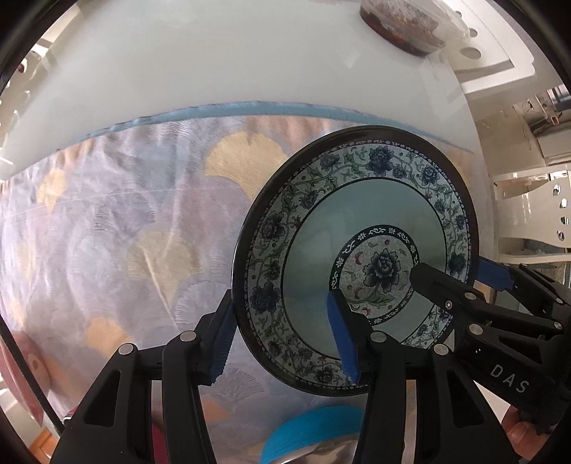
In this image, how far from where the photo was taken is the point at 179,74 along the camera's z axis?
0.137 metres

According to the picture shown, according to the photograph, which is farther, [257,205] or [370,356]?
[257,205]

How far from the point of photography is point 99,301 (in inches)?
5.03

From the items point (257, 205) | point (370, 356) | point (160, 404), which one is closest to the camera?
point (370, 356)

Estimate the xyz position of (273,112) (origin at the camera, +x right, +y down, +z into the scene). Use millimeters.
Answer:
(-4, -95, 147)

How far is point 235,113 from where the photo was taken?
0.469ft

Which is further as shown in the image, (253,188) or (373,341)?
(253,188)

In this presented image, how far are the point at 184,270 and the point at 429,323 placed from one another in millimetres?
181

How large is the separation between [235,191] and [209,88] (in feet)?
0.299

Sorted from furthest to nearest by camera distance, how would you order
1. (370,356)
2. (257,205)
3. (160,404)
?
(160,404)
(257,205)
(370,356)

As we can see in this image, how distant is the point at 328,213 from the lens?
11.5 cm

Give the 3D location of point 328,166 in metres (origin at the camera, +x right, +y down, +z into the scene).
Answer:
(0.024, -0.037, 0.106)

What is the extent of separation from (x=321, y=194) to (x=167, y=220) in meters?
0.101

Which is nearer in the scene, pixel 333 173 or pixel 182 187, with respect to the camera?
pixel 333 173

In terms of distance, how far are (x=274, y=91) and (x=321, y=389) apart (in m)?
0.217

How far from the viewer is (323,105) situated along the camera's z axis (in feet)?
0.505

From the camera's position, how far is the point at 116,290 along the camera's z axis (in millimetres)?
131

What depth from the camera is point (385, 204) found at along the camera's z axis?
11.6cm

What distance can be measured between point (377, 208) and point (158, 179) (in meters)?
0.143

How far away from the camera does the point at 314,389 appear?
11.8 centimetres

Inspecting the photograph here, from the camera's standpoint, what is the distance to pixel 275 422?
0.149 m

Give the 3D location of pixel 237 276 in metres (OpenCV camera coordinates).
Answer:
(-0.020, 0.017, 0.104)

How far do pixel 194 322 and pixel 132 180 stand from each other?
11.1 centimetres
